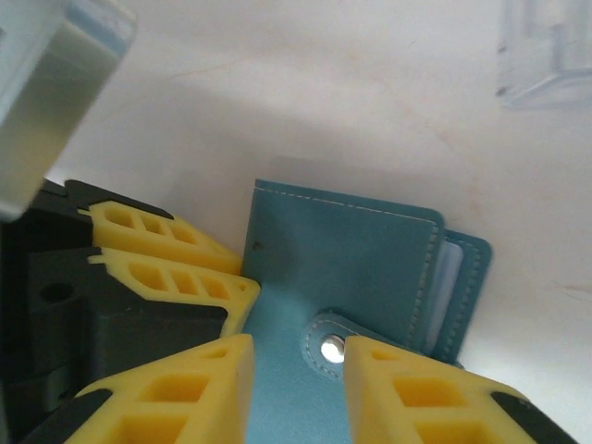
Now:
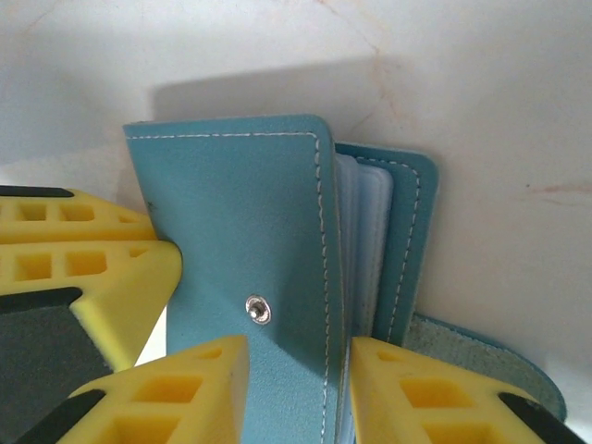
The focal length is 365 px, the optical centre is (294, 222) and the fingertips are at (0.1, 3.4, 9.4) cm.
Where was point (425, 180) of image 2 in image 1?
[483, 257]
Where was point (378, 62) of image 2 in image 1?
[473, 186]
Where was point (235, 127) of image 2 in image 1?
[368, 203]
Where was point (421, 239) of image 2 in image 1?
[474, 297]
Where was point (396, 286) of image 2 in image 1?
[451, 330]
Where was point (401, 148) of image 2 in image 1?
[473, 234]
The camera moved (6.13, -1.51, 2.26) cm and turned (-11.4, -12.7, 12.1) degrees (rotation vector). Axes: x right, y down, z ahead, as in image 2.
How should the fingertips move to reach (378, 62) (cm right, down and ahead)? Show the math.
In image 1: (473, 186)
Lens distortion: small
With the camera's turn undone = (473, 186) rotated by (11.4, 12.7, -12.1) degrees = (578, 43)
Parallax in x = 578 - 378 = 200 px
Pixels from centre = 578 - 294 = 284 px
Depth = (focal length * move right - pixels from centre * move ahead) / parallax = (365 * 6.13 - 284 * 2.26) / 200 = (2237.45 - 641.84) / 200 = 1595.61 / 200 = 8.0 cm
Right of the camera = (x - centre x) * depth / focal length = (378 - 294) * 8.0 / 365 = 1.8 cm
Down from the camera = (y - centre y) * depth / focal length = (62 - 222) * 8.0 / 365 = -3.5 cm
From the fingertips = (right, down, depth) - fingertips = (1.8, -3.5, 8.0) - (0.1, 3.4, 9.4) = (1.7, -6.9, -1.4) cm
If I closed now, would that point be between the fingertips? no
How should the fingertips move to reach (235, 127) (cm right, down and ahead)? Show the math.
In image 1: (368, 203)
Lens distortion: small
With the camera's turn undone = (368, 203) rotated by (11.4, 12.7, -12.1) degrees = (447, 98)
Parallax in x = 447 - 235 = 212 px
Pixels from centre = 447 - 294 = 153 px
Depth = (focal length * move right - pixels from centre * move ahead) / parallax = (365 * 6.13 - 153 * 2.26) / 212 = (2237.45 - 345.78) / 212 = 1891.67 / 212 = 8.9 cm
Right of the camera = (x - centre x) * depth / focal length = (235 - 294) * 8.9 / 365 = -1.4 cm
Down from the camera = (y - centre y) * depth / focal length = (127 - 222) * 8.9 / 365 = -2.3 cm
From the fingertips = (right, down, depth) - fingertips = (-1.4, -2.3, 8.9) - (0.1, 3.4, 9.4) = (-1.5, -5.7, -0.5) cm
If I closed now, would that point be between the fingertips? no
